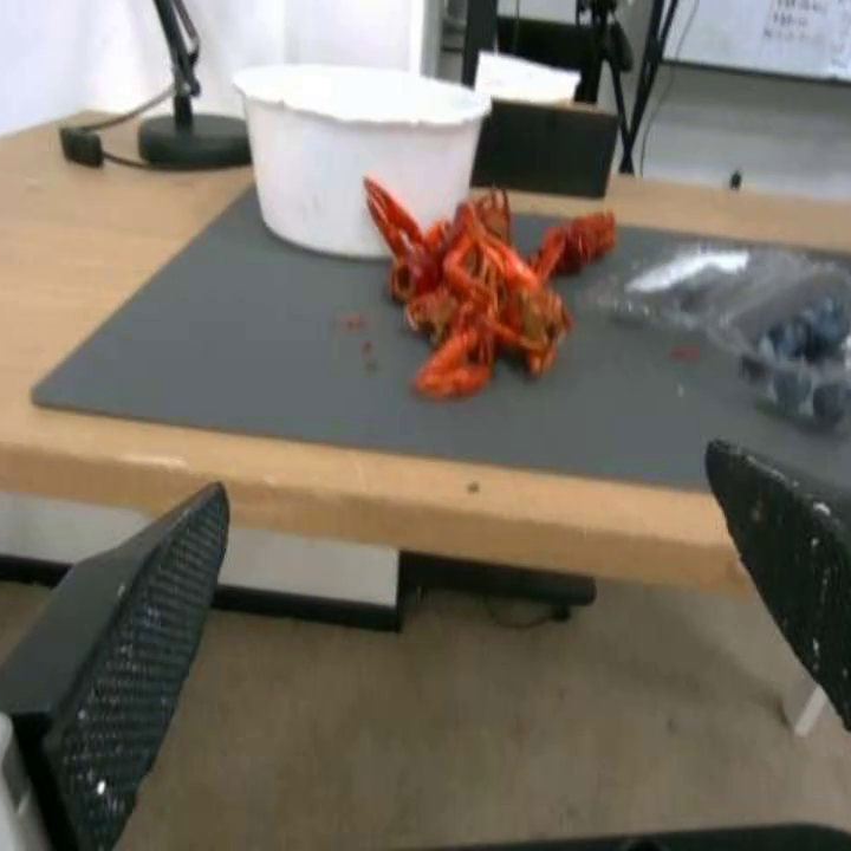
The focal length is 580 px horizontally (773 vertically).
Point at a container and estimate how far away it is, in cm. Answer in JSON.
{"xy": [327, 125], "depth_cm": 42.5}
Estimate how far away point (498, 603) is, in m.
1.297
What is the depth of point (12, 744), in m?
0.067
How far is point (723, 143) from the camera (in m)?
2.813
